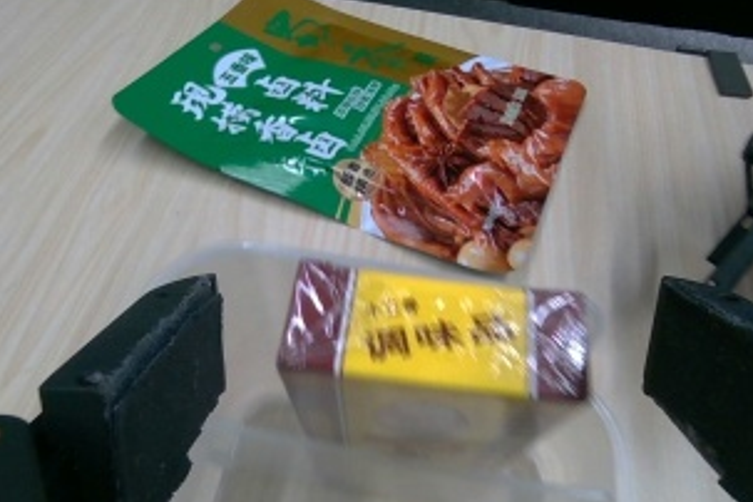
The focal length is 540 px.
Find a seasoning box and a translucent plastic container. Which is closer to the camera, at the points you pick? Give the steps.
Seasoning box: pixel (433, 366), depth ~ 10.5 cm
Translucent plastic container: pixel (289, 500), depth ~ 20.2 cm
Compare the depths: 10.5 < 20.2
Closer to the camera: seasoning box
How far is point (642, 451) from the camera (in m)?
0.221
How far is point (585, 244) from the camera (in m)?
0.276
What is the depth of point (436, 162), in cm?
28.7
